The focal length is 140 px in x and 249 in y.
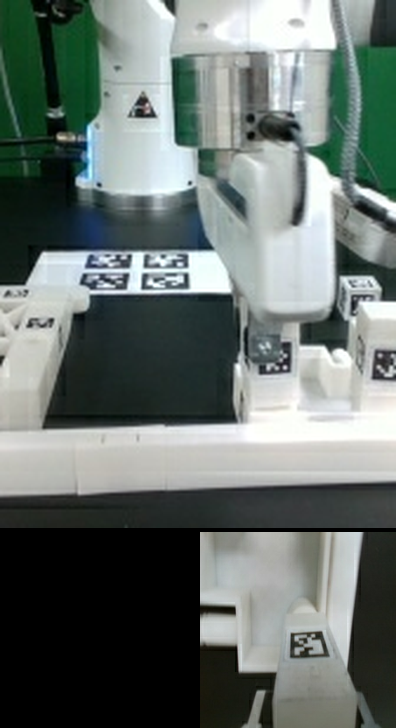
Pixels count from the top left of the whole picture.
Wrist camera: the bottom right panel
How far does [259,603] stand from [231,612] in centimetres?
2.7

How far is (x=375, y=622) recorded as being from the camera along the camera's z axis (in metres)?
0.150

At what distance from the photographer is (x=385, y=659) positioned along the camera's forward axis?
159 millimetres

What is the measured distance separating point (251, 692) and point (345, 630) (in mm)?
106

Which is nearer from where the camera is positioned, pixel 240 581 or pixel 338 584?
pixel 338 584

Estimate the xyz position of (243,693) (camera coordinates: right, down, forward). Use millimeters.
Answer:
(-62, 40, 152)

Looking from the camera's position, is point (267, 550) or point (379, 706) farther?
point (379, 706)

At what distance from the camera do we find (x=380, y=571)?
14.1 centimetres

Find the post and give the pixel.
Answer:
(309, 663)

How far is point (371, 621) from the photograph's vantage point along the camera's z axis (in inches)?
5.89

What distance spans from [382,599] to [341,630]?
62mm

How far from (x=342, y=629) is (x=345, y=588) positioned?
0.064 feet

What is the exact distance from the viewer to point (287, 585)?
0.444 ft

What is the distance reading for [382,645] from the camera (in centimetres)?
15.5

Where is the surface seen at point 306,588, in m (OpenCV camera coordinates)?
(0.007, -0.022, 0.137)

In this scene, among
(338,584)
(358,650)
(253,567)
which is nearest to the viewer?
(338,584)

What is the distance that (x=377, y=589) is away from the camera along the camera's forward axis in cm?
14.4

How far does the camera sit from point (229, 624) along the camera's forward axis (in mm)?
120
